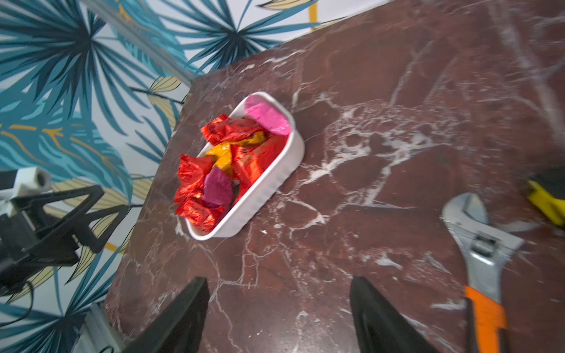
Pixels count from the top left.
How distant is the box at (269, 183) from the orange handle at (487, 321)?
approximately 256 mm

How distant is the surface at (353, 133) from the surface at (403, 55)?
approximately 133 mm

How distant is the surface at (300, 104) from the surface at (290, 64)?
approximately 117 mm

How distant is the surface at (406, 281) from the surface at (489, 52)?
approximately 273 mm

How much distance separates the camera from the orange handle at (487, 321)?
approximately 166 mm

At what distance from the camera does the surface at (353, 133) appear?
approximately 303 mm

